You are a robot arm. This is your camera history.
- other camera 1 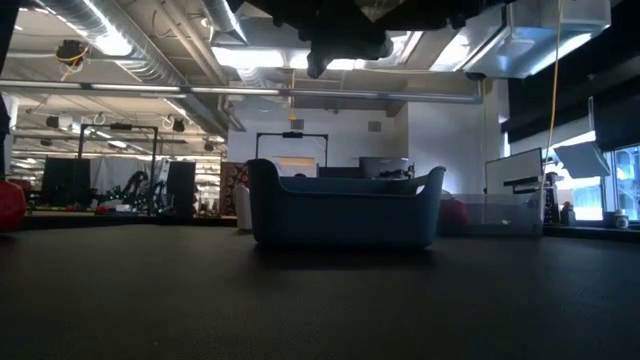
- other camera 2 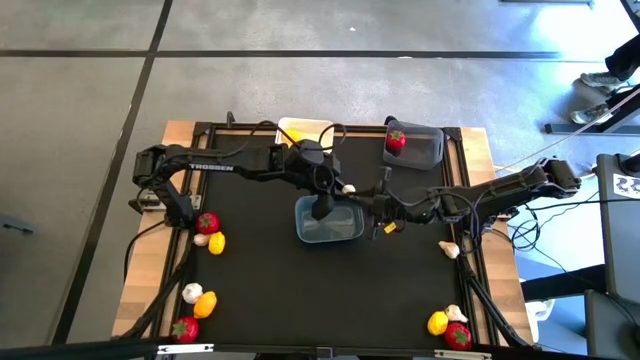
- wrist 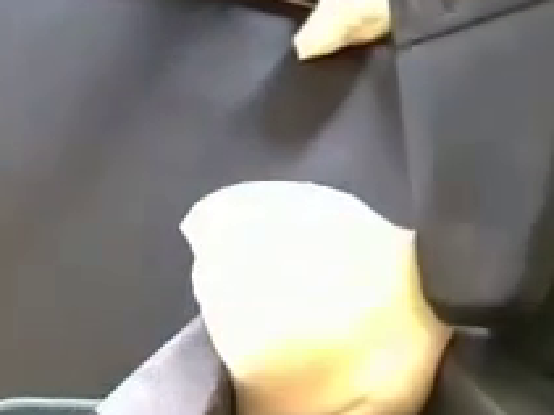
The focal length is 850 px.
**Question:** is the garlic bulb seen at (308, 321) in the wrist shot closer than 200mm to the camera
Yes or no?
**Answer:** yes

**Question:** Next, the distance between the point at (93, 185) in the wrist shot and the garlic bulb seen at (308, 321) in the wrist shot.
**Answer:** 309mm

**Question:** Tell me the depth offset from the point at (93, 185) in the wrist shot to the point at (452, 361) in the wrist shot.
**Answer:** -303mm

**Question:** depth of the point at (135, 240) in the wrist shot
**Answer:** 381mm

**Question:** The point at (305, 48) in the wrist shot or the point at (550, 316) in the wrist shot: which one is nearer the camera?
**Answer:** the point at (550, 316) in the wrist shot

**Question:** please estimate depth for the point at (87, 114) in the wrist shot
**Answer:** 413mm

